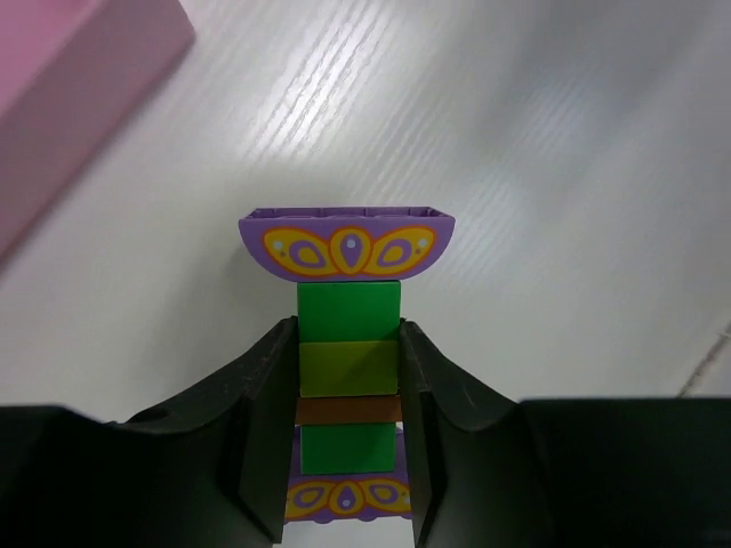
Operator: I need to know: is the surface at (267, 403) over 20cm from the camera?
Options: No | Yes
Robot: No
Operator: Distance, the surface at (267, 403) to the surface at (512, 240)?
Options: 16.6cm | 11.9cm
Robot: 16.6cm
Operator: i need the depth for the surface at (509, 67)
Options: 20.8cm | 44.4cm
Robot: 20.8cm
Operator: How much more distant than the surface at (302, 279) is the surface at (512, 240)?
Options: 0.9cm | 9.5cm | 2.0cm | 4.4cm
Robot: 9.5cm
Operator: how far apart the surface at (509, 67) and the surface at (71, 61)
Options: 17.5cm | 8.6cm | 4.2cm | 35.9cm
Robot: 17.5cm
